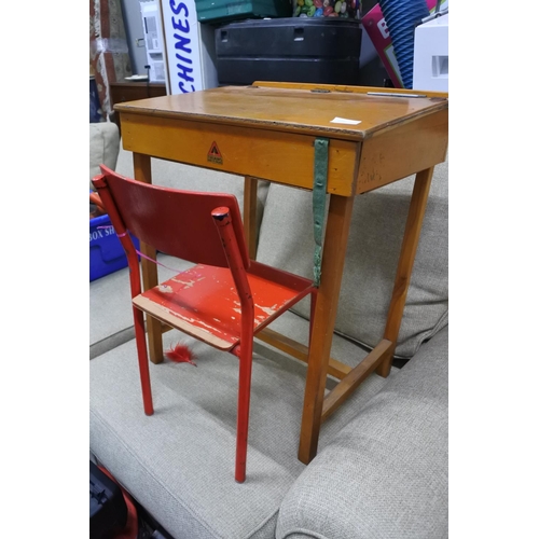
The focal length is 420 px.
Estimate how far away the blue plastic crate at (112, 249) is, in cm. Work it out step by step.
Opposite edges: (106, 214), (106, 276)
Physical size ≈ 23.8 cm
Size in pixels = 276 − 214 = 62 px
Depth = focal length × physical size ÷ size in pixels = 420 × 23.8 ÷ 62 = 161.2 cm
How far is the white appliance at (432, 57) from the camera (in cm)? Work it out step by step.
Opposite edges: (431, 19), (431, 91)
Physical size ≈ 21.1 cm
Size in pixels = 91 − 19 = 72 px
Depth = focal length × physical size ÷ size in pixels = 420 × 21.1 ÷ 72 = 123.1 cm
